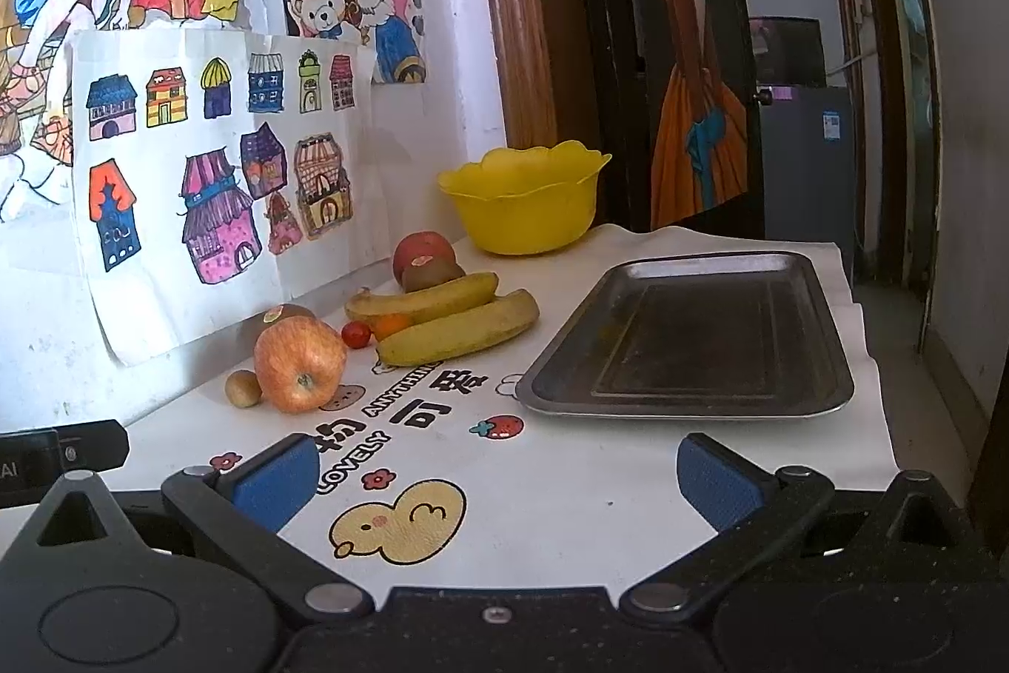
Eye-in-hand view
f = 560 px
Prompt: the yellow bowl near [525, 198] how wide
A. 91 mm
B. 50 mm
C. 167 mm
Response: C

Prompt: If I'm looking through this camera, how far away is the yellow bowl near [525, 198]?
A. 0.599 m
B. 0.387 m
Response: A

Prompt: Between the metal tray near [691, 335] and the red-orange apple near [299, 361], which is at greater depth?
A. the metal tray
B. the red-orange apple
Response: A

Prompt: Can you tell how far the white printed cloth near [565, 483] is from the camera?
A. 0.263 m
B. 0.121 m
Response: A

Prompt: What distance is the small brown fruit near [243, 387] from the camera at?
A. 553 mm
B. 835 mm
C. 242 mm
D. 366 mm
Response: D

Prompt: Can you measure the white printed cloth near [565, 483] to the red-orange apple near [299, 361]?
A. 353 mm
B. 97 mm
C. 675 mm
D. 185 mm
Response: D

